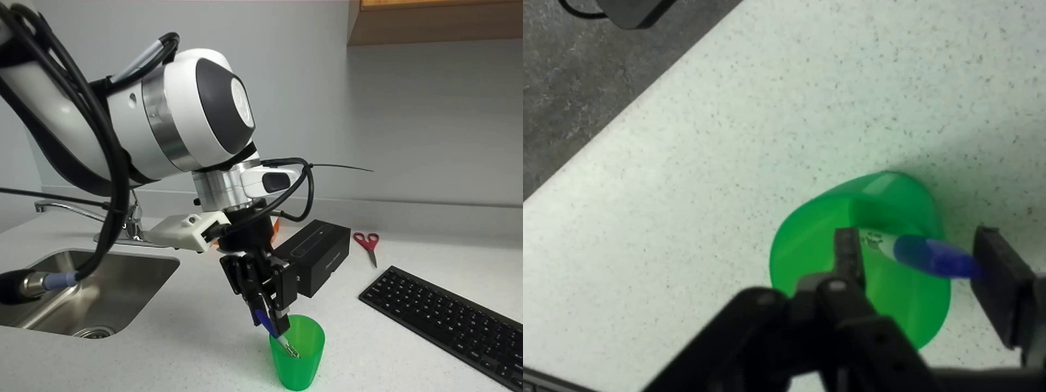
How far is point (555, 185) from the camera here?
1.200 ft

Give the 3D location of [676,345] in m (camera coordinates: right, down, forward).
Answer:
(-0.081, 0.114, 0.372)

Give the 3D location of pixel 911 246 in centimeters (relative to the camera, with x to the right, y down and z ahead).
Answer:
(4.6, 1.8, 17.0)

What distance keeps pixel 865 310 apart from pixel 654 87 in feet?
0.765

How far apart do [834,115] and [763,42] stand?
0.055 m

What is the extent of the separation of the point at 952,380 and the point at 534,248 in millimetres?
382

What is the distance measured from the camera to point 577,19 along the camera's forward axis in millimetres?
1459

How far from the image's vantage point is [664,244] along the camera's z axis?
343 millimetres

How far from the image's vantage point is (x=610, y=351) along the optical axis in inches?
15.89

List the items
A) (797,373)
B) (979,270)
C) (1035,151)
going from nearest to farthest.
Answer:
1. (797,373)
2. (979,270)
3. (1035,151)

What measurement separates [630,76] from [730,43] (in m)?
1.278

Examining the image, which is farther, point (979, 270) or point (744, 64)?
point (744, 64)

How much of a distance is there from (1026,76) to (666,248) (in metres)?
0.249

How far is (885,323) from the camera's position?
0.331 feet

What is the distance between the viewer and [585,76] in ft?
4.975

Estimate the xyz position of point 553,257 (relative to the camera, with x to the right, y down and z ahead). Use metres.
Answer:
(-0.179, 0.048, 0.393)

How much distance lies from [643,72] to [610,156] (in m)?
1.176

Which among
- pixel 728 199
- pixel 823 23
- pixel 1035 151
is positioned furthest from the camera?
pixel 728 199

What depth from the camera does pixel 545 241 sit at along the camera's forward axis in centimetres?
39.0

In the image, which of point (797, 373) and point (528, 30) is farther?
point (528, 30)

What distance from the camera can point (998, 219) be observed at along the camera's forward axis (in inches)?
9.63

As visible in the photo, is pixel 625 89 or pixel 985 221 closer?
pixel 985 221

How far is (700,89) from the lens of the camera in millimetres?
290
